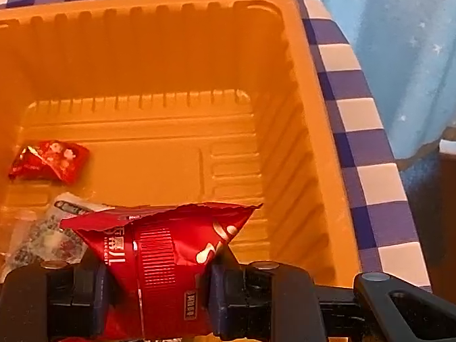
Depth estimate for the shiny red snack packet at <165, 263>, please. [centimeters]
About 11.3 cm.

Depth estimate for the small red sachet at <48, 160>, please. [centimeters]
About 29.8 cm.

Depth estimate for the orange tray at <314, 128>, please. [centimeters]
About 23.8 cm.

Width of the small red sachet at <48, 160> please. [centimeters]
About 2.6 cm.

